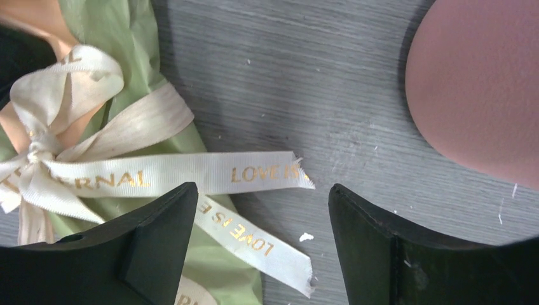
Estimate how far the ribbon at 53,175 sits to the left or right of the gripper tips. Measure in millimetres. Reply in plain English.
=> The TCP must translate sideways to align with the ribbon at 53,175, by 102 mm to the left.
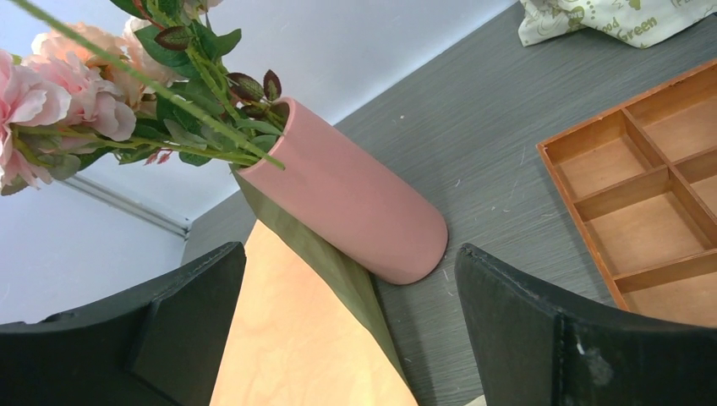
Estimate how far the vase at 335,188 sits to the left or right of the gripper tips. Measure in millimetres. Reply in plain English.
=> The TCP must translate sideways to align with the vase at 335,188, by 15 mm to the left.
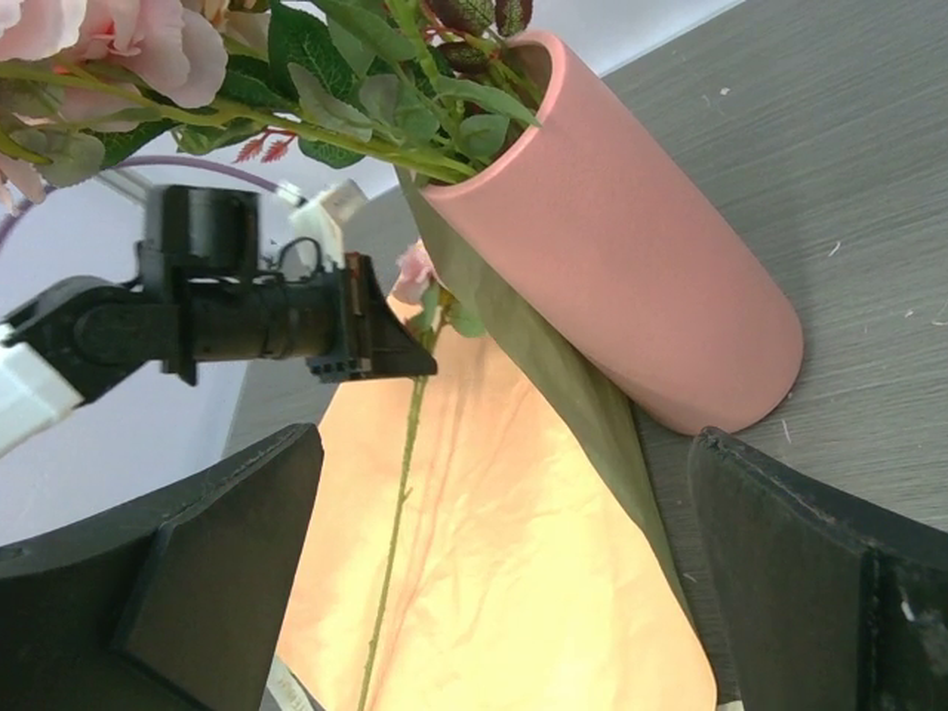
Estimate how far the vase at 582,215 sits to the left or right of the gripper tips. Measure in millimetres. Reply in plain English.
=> The TCP must translate sideways to align with the vase at 582,215, by 34 mm to the right.
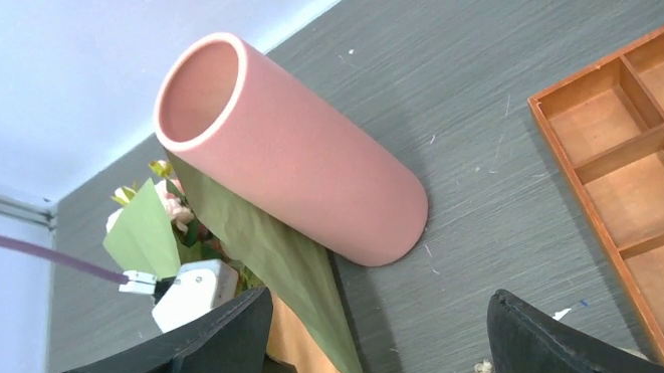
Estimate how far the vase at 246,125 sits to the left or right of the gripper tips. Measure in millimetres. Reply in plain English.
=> The TCP must translate sideways to align with the vase at 246,125, by 84 mm to the left.
